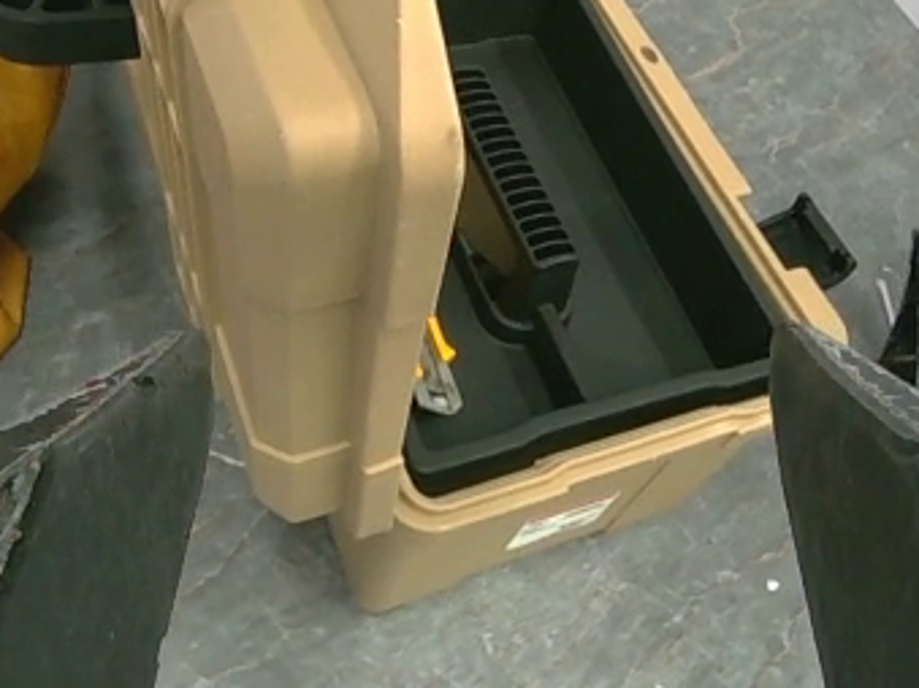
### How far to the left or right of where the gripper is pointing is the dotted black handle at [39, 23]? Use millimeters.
For the fingers to line up with the dotted black handle at [39, 23], the hand should shift 143mm to the left.

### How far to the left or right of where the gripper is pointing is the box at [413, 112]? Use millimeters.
For the fingers to line up with the box at [413, 112], the hand should shift 15mm to the left.

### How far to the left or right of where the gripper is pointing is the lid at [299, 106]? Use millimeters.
For the fingers to line up with the lid at [299, 106], the hand should shift 39mm to the left.

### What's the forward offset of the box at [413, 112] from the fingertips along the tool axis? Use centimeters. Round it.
Depth-wise, along the approach, the box at [413, 112] lies in front of the fingers by 7cm.

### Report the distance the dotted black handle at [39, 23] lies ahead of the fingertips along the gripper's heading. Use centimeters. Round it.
The gripper's remaining advance to be level with the dotted black handle at [39, 23] is 18cm.

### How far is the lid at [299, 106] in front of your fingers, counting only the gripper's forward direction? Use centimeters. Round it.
The forward offset of the lid at [299, 106] from the gripper's fingertips along the approach axis is 7cm.

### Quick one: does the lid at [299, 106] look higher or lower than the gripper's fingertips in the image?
The lid at [299, 106] is higher in the image.

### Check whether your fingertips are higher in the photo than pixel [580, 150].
No.

